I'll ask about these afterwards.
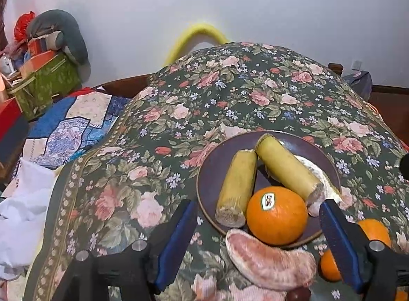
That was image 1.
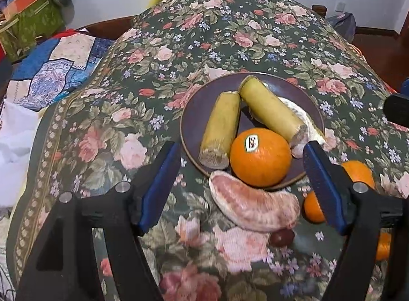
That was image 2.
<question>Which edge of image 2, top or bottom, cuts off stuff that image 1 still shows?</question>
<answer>top</answer>
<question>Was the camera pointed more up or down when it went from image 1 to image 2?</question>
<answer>down</answer>
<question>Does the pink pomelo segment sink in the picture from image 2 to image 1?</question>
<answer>yes</answer>
